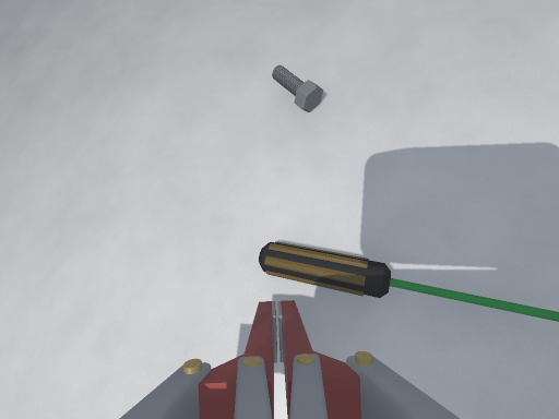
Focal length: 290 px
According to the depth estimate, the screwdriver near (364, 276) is 4.8 inches from the camera.
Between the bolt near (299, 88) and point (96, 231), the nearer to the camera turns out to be the bolt near (299, 88).
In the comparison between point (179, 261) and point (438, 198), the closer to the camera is point (438, 198).
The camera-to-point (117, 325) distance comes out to 6.5 inches.
